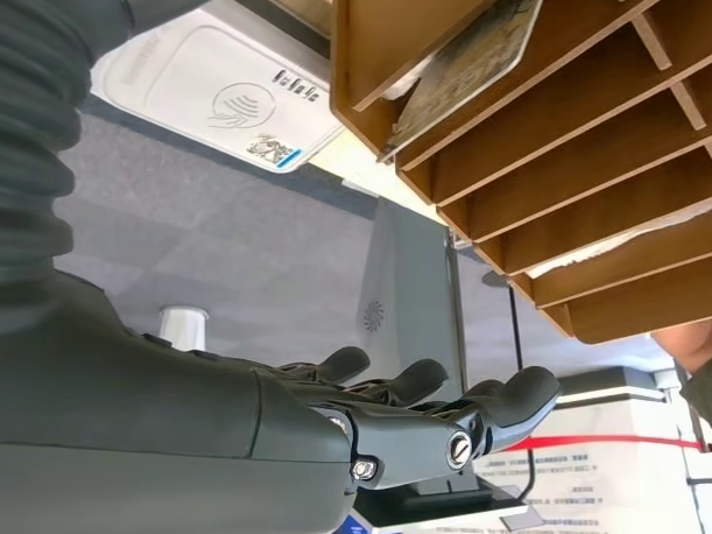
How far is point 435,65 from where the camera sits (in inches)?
7.06

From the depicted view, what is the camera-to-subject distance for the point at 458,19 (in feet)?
0.552

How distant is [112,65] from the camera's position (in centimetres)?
22.9

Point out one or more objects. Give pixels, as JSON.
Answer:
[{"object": "patterned card", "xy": [476, 63]}]

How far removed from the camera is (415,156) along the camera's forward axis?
0.673 ft

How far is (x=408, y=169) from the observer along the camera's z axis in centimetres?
21.0
